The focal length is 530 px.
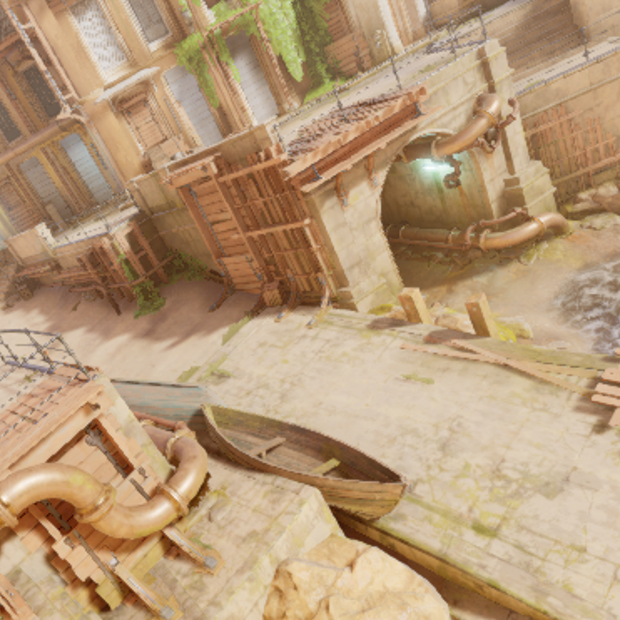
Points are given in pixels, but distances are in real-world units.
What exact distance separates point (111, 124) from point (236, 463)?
18431 millimetres

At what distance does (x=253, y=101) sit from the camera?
25880mm

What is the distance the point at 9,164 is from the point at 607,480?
3266 centimetres

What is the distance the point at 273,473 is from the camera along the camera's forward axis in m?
10.1

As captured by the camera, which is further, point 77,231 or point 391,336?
point 77,231

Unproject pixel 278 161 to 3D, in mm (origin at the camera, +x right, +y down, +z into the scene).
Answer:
(-942, -3900, 14760)

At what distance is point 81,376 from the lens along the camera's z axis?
9.07 m

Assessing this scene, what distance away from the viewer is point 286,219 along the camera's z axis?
16.0 meters

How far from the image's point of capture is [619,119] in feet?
61.7

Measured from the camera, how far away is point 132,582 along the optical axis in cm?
834

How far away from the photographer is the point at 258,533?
8833 millimetres

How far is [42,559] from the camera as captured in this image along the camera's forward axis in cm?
795

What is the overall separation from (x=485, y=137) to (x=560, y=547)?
1297 cm

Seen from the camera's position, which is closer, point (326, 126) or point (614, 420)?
point (614, 420)

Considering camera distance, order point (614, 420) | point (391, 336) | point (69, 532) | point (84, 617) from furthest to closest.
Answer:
point (391, 336) > point (614, 420) > point (69, 532) > point (84, 617)

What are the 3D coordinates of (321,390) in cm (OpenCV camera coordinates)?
(24, 208, 1358)

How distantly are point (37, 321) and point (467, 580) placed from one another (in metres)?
22.0

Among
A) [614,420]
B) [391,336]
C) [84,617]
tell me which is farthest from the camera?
[391,336]

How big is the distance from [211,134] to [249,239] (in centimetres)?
1042

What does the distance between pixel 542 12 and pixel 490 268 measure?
958 centimetres

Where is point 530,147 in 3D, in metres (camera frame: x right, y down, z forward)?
(7.03, -5.15, 19.07)

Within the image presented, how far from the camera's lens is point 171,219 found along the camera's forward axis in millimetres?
20034
